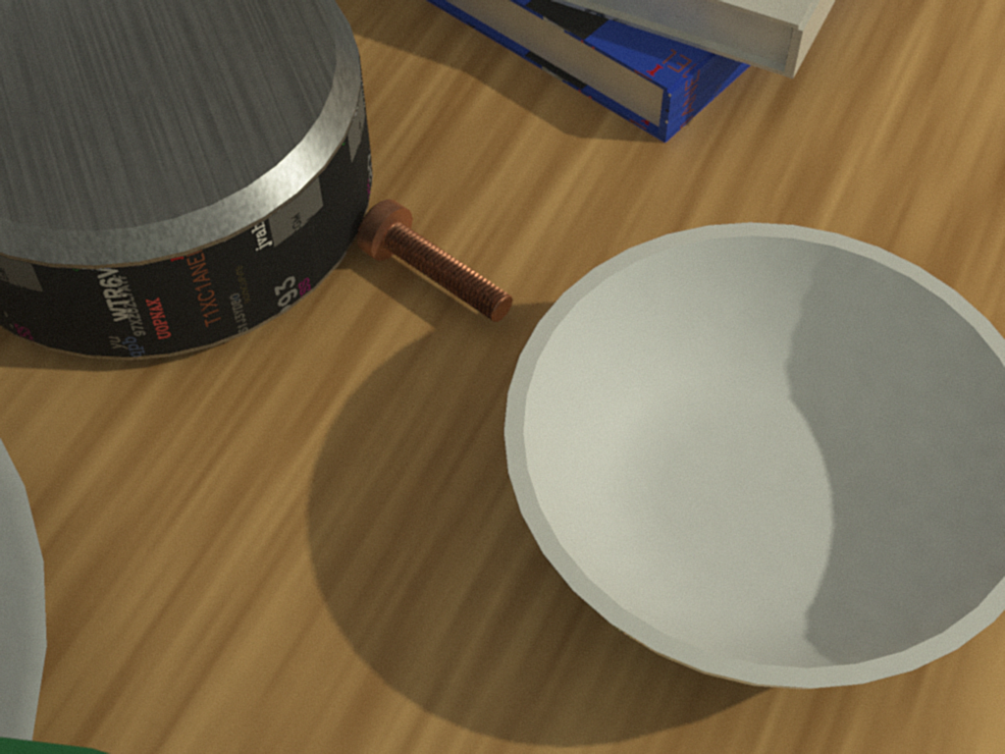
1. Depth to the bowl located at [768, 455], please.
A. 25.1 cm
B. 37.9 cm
A.
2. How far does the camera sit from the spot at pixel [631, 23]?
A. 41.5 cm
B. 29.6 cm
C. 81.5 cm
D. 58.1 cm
B.
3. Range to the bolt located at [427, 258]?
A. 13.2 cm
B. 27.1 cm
B.
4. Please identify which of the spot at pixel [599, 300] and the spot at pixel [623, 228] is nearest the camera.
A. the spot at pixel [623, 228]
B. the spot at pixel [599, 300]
B.
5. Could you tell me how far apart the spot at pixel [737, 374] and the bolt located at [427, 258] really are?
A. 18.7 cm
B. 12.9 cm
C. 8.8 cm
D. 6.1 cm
D.
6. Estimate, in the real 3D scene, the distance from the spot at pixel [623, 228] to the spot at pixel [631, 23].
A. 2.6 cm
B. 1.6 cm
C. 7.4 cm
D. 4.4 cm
D.
